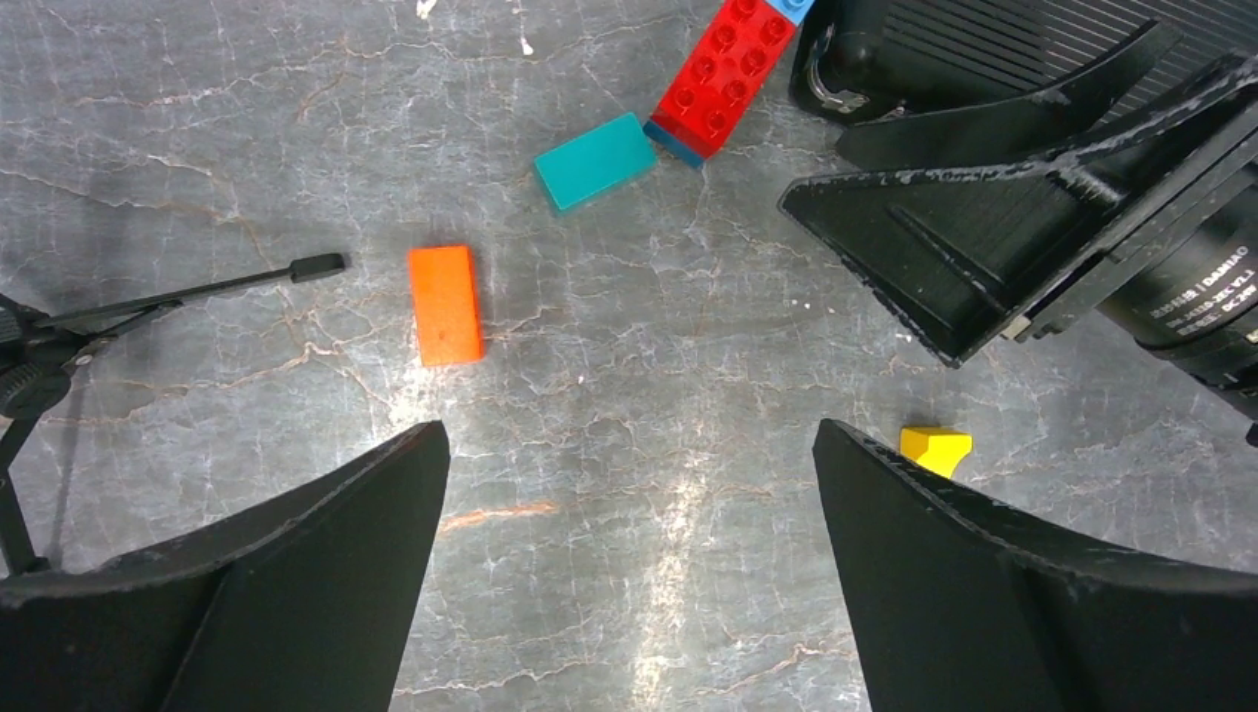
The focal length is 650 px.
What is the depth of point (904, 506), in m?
0.101
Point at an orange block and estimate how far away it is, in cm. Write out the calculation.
Location: (442, 270)
Edge pixels: (439, 247), (452, 362)
Apparent size = √((452 − 439)² + (362 − 247)²) = 116 px
True size ≈ 5.0 cm
Distance from the camera = focal length × true size / apparent size = 650 × 5.0 / 116 = 28.0 cm
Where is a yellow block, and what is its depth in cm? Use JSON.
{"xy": [936, 448], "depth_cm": 32.6}
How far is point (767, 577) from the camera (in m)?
0.338
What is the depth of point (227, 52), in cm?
27.7
